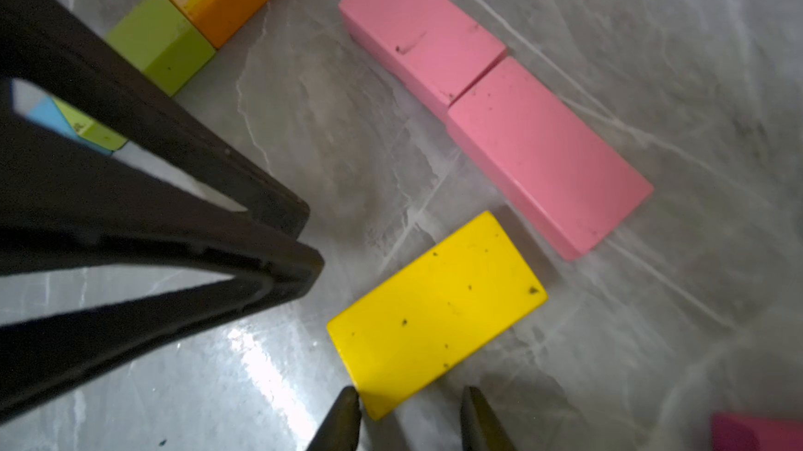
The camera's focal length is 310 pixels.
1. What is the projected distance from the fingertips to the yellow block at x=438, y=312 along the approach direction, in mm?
9
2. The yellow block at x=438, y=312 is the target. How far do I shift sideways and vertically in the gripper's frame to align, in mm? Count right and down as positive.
[8, -27]
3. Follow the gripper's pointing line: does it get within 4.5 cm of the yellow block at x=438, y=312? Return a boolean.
true
